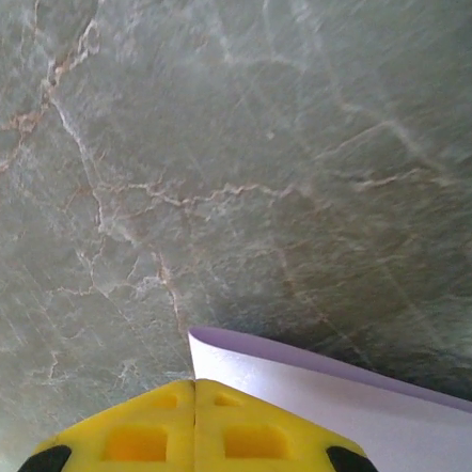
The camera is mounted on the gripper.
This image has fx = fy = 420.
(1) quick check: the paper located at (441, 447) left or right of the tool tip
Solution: right
